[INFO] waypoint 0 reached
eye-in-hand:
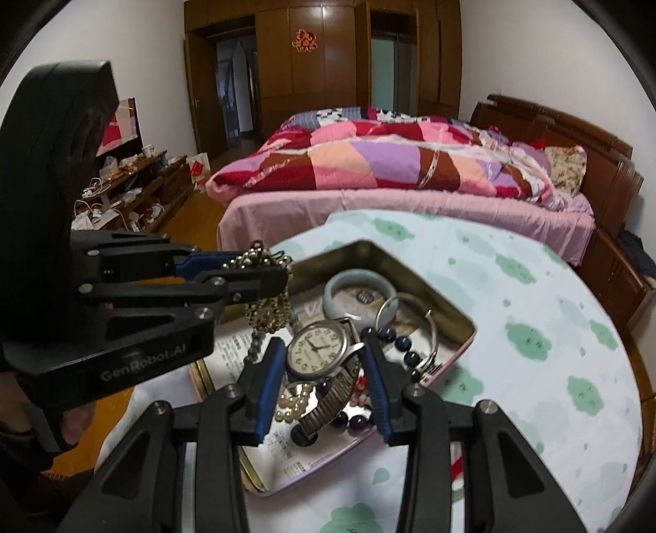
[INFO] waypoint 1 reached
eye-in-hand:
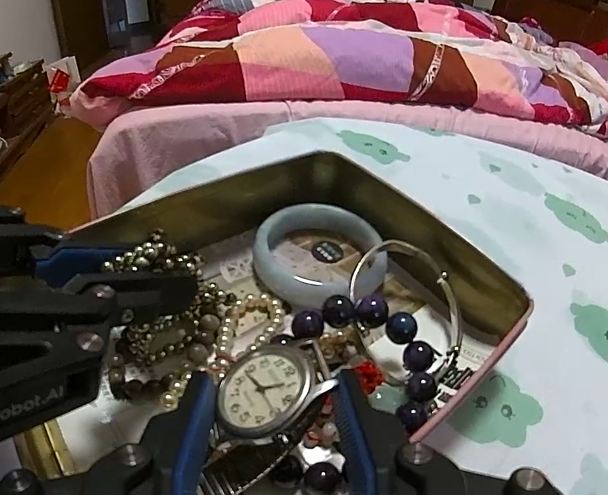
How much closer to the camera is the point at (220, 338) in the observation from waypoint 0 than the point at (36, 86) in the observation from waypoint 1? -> 143.1 cm
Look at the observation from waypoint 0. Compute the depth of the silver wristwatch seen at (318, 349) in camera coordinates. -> 11.6 cm
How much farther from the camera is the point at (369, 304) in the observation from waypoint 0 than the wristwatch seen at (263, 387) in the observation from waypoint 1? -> 13.0 cm
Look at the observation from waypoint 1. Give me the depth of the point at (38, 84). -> 165.6 cm
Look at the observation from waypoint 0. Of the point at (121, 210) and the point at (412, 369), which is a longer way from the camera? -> The point at (121, 210)
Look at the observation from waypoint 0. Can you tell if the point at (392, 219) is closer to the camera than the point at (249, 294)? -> No
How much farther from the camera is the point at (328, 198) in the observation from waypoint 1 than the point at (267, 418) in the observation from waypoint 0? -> 16.3 cm
